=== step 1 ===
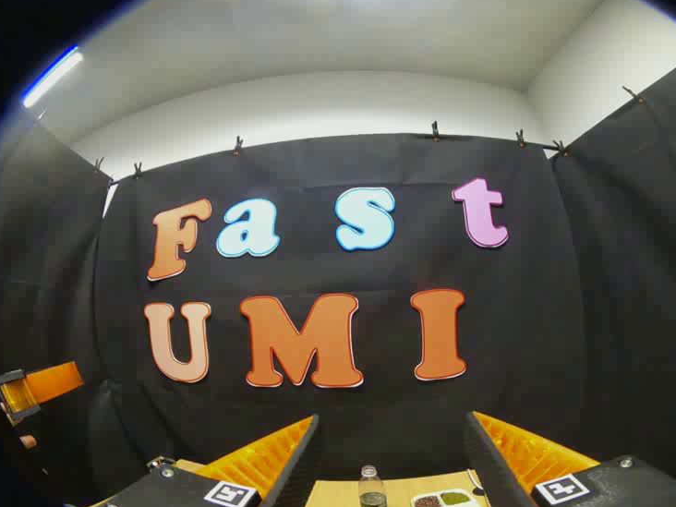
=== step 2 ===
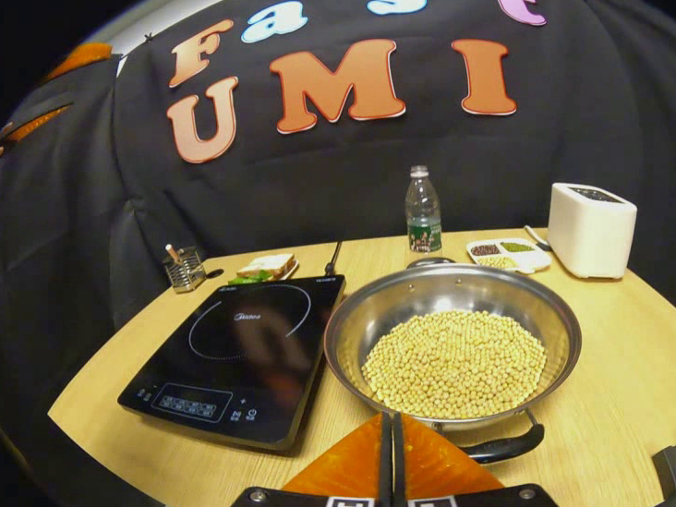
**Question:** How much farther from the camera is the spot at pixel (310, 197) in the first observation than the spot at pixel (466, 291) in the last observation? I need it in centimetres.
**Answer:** 60.2 centimeters

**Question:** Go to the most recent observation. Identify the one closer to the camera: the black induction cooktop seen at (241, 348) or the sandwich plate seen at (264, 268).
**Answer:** the black induction cooktop

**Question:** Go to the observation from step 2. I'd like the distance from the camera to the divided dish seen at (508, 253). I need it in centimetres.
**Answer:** around 50.3 centimeters

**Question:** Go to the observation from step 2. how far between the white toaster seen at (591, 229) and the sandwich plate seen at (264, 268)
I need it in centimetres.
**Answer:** around 58.7 centimeters

